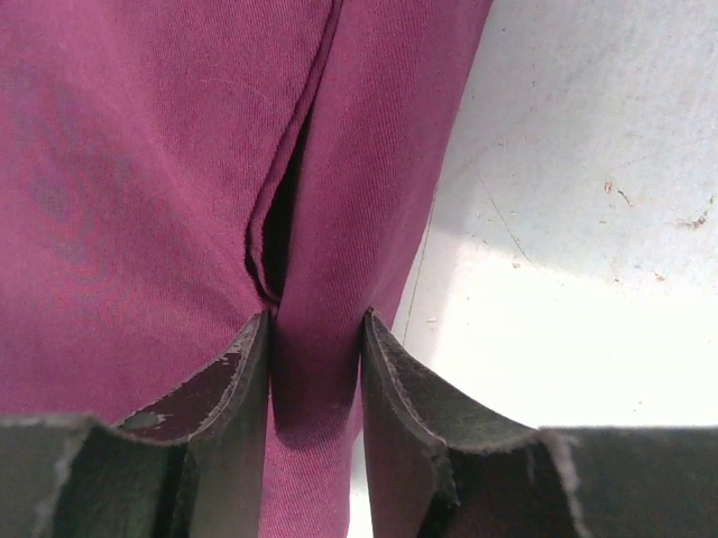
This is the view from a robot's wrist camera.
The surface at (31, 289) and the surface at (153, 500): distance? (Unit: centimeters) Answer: 21.5 cm
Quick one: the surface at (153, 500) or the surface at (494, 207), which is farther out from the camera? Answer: the surface at (494, 207)
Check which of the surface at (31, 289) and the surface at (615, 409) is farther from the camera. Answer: the surface at (31, 289)
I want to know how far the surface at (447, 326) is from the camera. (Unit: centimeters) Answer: 18.0 cm
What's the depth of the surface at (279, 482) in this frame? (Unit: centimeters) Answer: 15.1 cm
